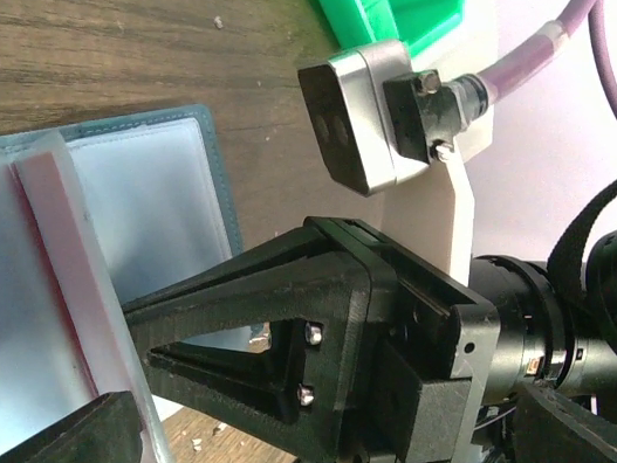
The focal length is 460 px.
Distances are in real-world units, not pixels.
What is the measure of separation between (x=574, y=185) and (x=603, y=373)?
19.80 inches

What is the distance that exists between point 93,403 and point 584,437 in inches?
3.29

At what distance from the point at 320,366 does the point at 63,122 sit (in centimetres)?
10.9

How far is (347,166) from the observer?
0.148m

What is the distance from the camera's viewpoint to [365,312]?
0.428 ft

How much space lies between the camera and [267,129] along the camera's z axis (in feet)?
0.791

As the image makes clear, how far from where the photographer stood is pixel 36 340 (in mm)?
132

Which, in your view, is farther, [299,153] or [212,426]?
[299,153]

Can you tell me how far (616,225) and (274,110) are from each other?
53.1 centimetres

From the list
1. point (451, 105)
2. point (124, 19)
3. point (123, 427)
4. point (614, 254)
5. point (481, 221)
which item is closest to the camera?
point (123, 427)

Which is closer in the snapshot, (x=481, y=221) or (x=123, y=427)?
(x=123, y=427)

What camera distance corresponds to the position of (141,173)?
0.167 metres

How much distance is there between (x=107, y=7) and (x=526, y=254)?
2.037 ft

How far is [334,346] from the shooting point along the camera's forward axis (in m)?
0.131

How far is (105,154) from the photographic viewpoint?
0.509 ft

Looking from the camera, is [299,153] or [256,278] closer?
[256,278]

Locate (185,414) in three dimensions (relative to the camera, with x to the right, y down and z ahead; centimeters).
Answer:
(-4.9, 7.3, 18.0)

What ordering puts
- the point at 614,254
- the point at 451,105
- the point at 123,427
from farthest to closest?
the point at 614,254
the point at 451,105
the point at 123,427

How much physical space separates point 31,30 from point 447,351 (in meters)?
0.150

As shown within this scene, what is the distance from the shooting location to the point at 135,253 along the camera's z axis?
0.164 metres

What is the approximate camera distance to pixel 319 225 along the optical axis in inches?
6.75

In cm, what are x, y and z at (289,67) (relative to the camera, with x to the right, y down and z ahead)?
(-1.0, -9.3, 26.3)

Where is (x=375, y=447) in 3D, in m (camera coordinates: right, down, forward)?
(0.019, 0.061, 0.127)
